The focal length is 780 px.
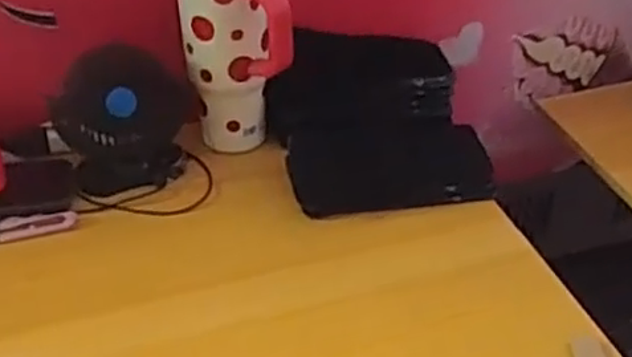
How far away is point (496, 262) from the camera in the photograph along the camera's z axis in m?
0.658

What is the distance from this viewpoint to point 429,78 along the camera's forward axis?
2.897 ft

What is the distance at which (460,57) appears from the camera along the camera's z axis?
3.197ft

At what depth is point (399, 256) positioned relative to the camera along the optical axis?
2.225 ft

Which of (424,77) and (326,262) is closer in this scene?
(326,262)

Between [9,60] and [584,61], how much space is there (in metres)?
0.712

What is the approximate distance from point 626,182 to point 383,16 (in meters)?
0.341

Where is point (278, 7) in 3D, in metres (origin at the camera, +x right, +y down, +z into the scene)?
(-0.034, -0.160, 0.745)

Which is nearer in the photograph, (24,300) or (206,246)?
(24,300)

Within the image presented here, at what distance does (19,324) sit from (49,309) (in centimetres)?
2.5

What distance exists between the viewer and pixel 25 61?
83.8cm

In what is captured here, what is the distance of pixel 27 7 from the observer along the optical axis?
794 mm

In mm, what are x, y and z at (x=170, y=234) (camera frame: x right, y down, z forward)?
(-133, 52, 730)

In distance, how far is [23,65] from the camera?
2.758 feet

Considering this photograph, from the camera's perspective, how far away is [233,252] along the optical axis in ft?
2.299

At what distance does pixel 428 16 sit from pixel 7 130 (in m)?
0.485

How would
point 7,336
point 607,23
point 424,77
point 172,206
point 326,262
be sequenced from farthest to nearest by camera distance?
1. point 607,23
2. point 424,77
3. point 172,206
4. point 326,262
5. point 7,336

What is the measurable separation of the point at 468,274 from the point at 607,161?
35.3 cm

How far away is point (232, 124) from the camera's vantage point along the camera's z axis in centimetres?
84.2

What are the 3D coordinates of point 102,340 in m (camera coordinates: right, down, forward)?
(-0.170, 0.130, 0.637)

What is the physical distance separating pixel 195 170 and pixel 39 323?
261 mm

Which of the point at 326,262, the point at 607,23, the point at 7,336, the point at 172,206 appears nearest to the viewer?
the point at 7,336
